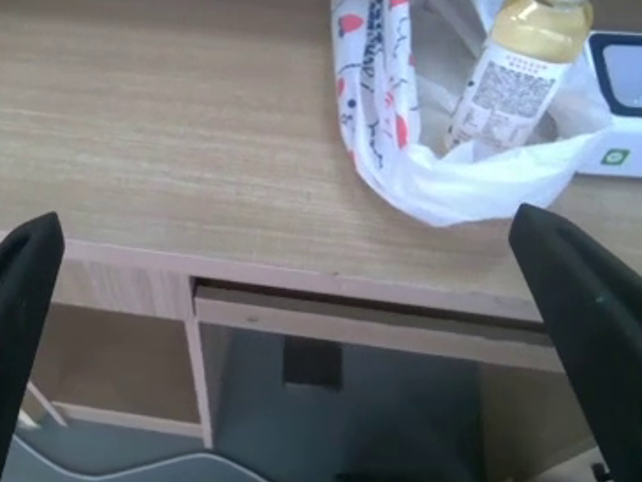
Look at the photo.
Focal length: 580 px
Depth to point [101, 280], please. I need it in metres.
Roughly 0.482 meters from the viewpoint.
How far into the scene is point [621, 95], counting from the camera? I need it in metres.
Depth: 0.510 meters.
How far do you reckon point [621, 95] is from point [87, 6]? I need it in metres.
Approximately 0.505 meters.
